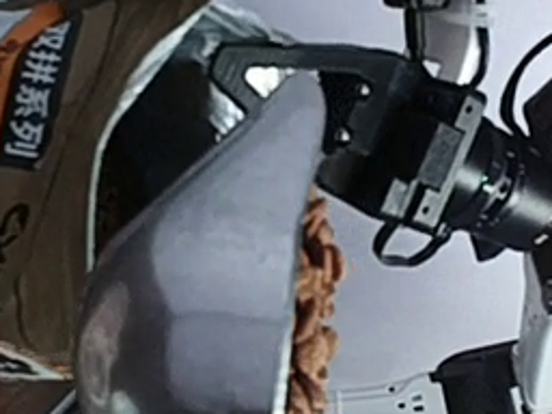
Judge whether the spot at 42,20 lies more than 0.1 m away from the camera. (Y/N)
Y.
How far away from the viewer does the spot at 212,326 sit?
~0.098 m.
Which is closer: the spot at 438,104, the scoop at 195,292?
The scoop at 195,292.
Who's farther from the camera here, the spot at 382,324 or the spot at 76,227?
The spot at 382,324.
